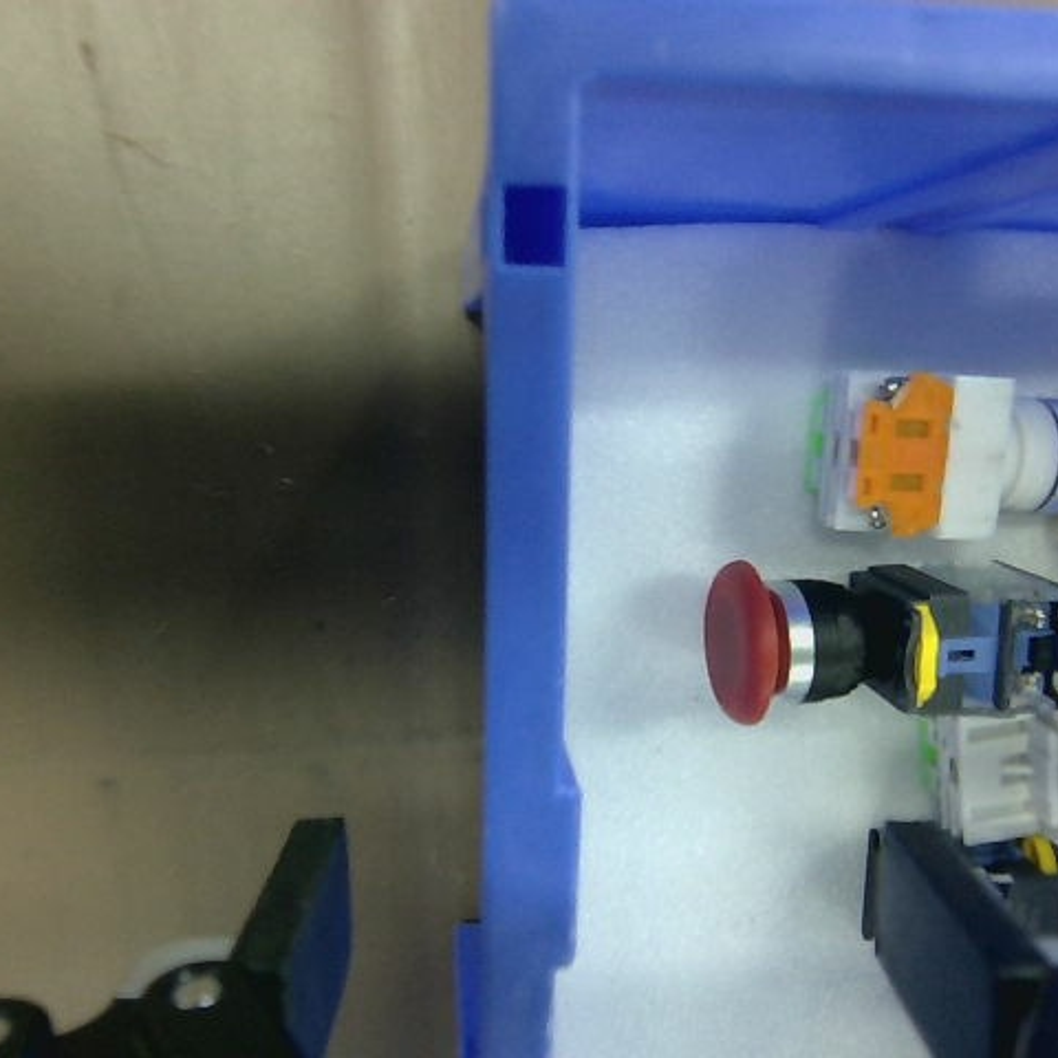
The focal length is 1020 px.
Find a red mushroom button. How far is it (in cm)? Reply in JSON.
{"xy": [748, 644], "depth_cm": 24.7}
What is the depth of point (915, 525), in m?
0.250
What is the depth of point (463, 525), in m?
0.278
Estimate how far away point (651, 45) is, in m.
0.144
